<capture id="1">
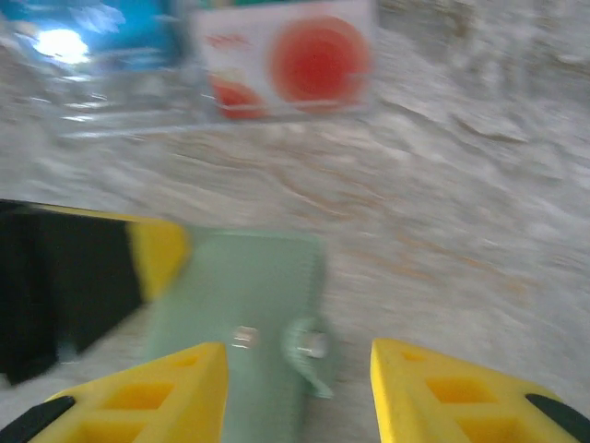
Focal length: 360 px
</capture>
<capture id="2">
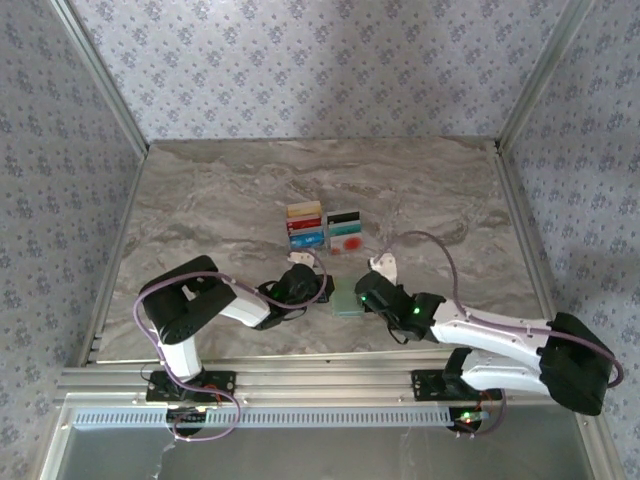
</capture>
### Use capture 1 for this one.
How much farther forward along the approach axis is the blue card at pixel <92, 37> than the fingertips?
Approx. 14.7 centimetres

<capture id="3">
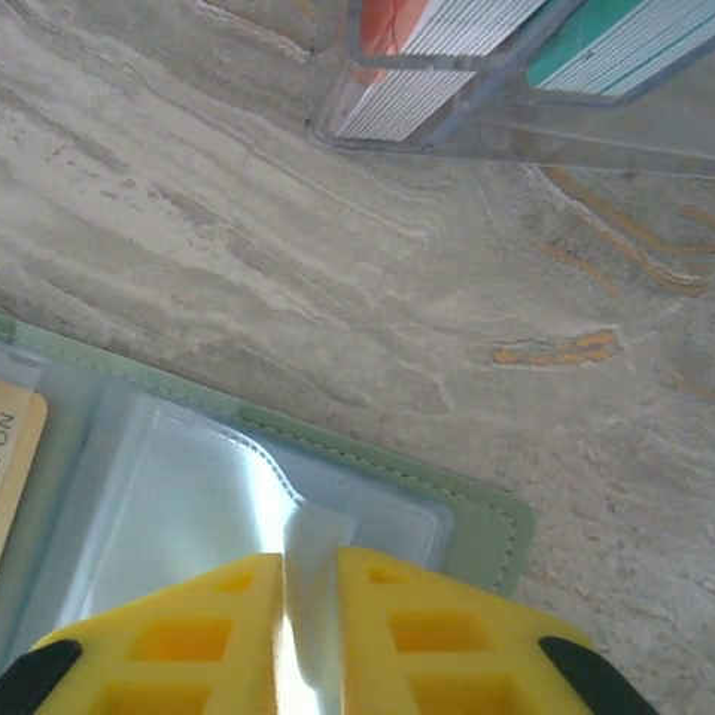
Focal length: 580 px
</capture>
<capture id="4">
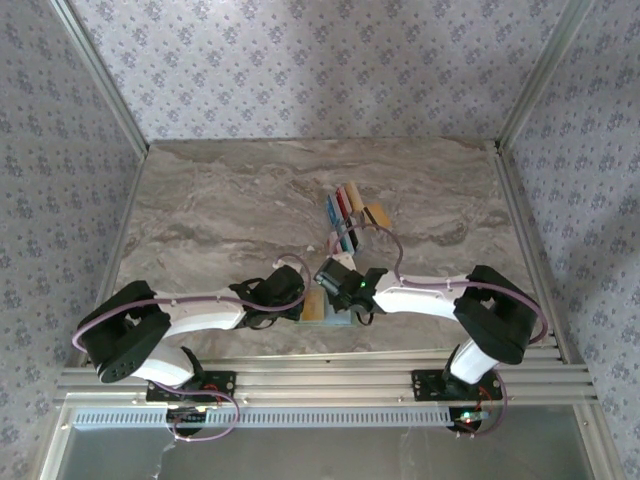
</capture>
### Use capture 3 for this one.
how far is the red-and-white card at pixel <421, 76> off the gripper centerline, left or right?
1.6 centimetres to the right

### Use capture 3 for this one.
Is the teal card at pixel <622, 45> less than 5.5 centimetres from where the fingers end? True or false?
False

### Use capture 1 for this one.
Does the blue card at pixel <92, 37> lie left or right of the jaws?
Left

